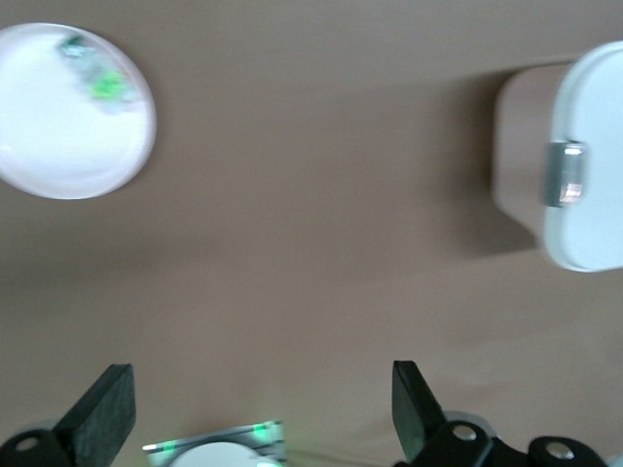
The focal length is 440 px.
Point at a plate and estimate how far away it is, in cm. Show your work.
Position in the image: (55, 117)
Endpoints: (55, 24), (55, 198)
Span in the image = 198 - 24 = 174 px
Actual span ≈ 18.6 cm
Distance from the camera = focal length · actual span / span in the image = 440 · 18.6 / 174 = 47.0 cm
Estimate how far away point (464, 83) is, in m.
0.542
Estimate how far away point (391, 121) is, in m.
0.542
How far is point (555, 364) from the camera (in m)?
0.716
